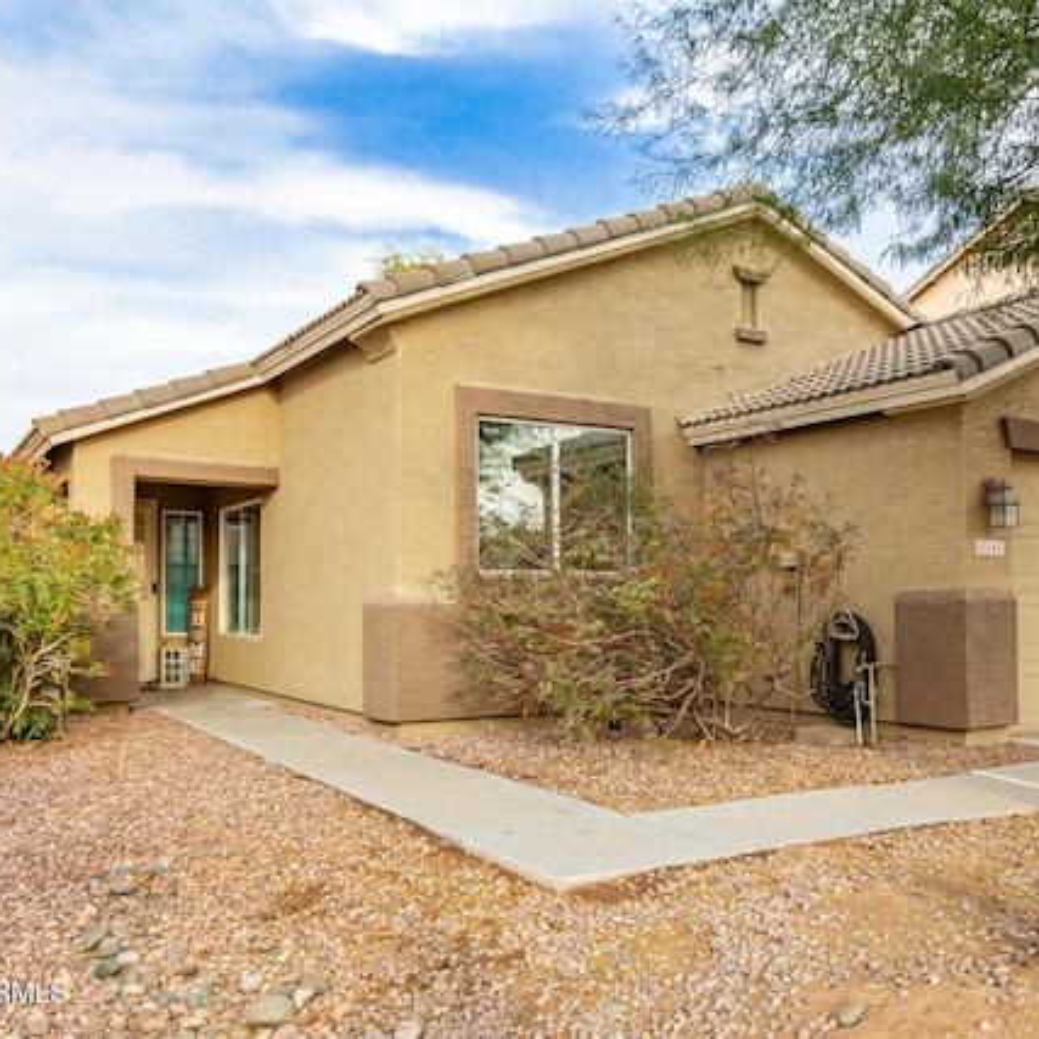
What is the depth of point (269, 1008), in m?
4.434
